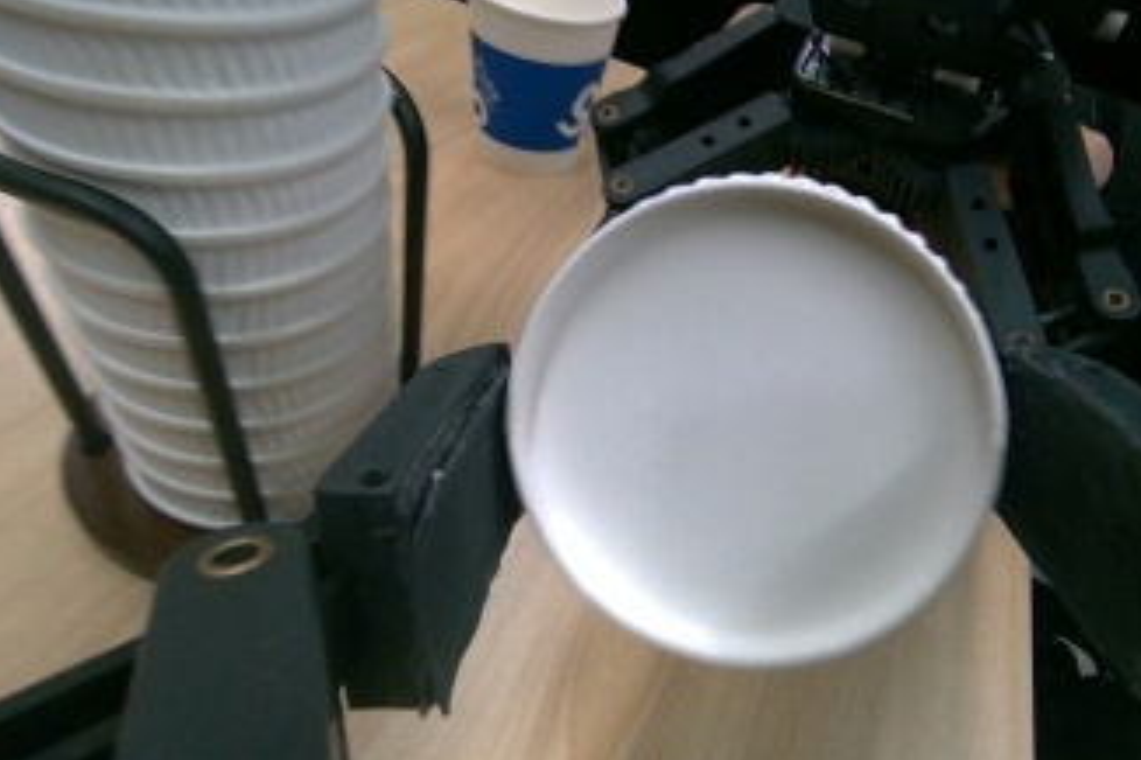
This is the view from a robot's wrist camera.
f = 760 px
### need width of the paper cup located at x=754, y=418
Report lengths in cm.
5.3 cm.

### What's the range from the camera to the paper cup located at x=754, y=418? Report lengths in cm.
8.6 cm.

